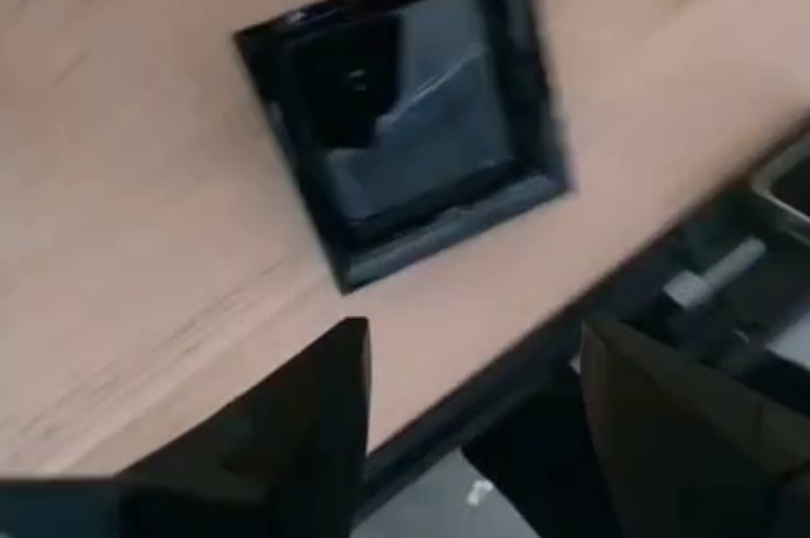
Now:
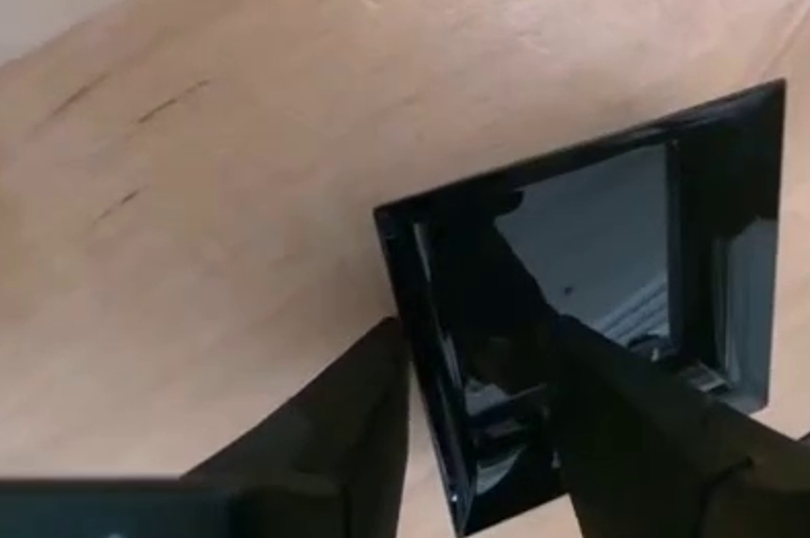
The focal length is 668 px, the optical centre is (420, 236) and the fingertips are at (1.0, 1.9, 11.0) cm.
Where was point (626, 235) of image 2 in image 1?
[453, 61]
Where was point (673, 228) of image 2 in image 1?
[489, 54]
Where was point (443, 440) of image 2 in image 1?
[326, 233]
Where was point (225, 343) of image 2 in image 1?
[163, 168]
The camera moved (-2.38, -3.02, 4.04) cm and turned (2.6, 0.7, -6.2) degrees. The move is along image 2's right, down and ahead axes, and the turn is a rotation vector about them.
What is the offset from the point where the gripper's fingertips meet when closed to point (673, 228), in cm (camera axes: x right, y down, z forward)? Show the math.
Match in image 1: (489, 54)
Lens distortion: small
With the camera's turn undone = (489, 54) rotated by (-2.6, -0.7, 6.2) degrees = (497, 94)
Shift in x = 497 - 673 = -176 px
Pixels from centre = 497 - 420 = 77 px
Depth = (focal length * move right - pixels from centre * move ahead) / shift = (668 * (-2.38) - 77 * 4.04) / (-176) = (-1589.84 - 311.08) / (-176) = -1900.92 / (-176) = 10.8 cm
Right of the camera = (x - centre x) * depth / focal length = (673 - 420) * 10.8 / 668 = 4.1 cm
Down from the camera = (y - centre y) * depth / focal length = (228 - 236) * 10.8 / 668 = -0.1 cm
From the fingertips = (right, down, depth) - fingertips = (4.1, -0.1, 10.8) - (1.0, 1.9, 11.0) = (3.1, -2.0, -0.2) cm
Between the fingers? no
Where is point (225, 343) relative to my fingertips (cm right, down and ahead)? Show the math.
Match in image 1: (163, 168)
Lens distortion: small
With the camera's turn undone = (163, 168) rotated by (-2.6, -0.7, 6.2) degrees = (162, 170)
Shift in y = 170 - 343 = -173 px
Pixels from centre = 170 - 236 = -66 px
Depth = (focal length * move down - pixels from centre * move ahead) / shift = (668 * (-3.02) - (-66) * 4.04) / (-173) = (-2017.36 - (-266.64)) / (-173) = -1750.72 / (-173) = 10.1 cm
Right of the camera = (x - centre x) * depth / focal length = (225 - 420) * 10.1 / 668 = -2.9 cm
Down from the camera = (y - centre y) * depth / focal length = (343 - 236) * 10.1 / 668 = 1.6 cm
From the fingertips = (right, down, depth) - fingertips = (-2.9, 1.6, 10.1) - (1.0, 1.9, 11.0) = (-3.9, -0.3, -0.9) cm
Between the fingers? maybe
